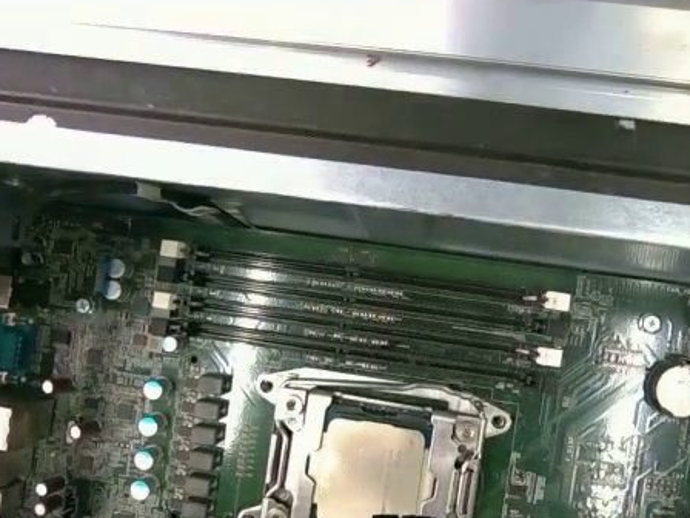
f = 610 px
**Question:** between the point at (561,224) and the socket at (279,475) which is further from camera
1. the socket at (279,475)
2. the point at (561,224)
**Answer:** 1

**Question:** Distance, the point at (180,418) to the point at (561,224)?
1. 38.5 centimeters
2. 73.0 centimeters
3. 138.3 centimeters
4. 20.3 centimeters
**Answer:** 4

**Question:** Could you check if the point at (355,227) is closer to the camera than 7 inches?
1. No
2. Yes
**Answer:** 1

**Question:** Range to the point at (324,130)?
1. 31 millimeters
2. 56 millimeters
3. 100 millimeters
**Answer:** 3

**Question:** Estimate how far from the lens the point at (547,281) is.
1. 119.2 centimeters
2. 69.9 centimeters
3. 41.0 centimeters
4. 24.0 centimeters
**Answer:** 4

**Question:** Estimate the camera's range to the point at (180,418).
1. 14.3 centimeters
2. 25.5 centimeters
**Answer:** 2

